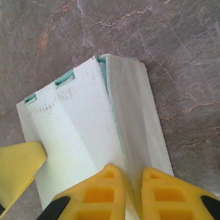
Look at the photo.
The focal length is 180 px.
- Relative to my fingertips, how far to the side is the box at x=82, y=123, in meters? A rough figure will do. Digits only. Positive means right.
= -0.03
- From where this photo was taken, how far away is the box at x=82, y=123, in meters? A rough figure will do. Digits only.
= 0.10
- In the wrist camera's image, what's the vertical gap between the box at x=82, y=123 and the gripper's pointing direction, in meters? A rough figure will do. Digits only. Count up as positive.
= 0.02
